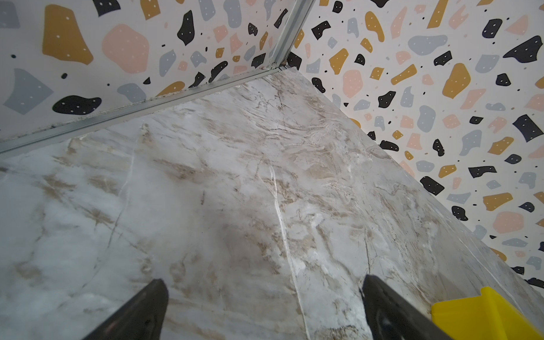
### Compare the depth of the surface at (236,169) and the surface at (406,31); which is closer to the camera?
The surface at (236,169)

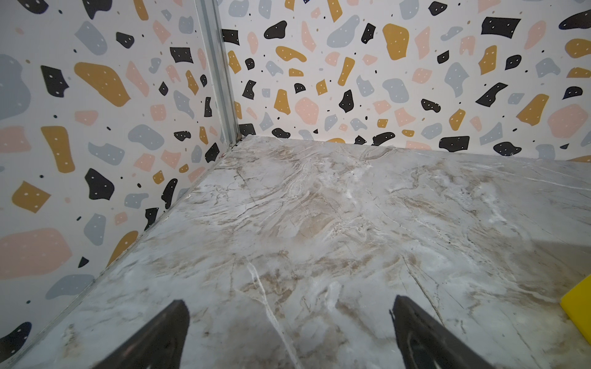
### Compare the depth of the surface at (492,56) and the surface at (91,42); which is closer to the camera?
The surface at (91,42)

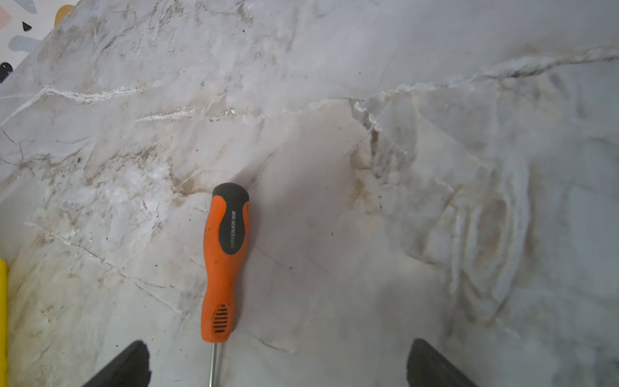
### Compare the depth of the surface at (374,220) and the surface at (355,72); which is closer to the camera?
The surface at (374,220)

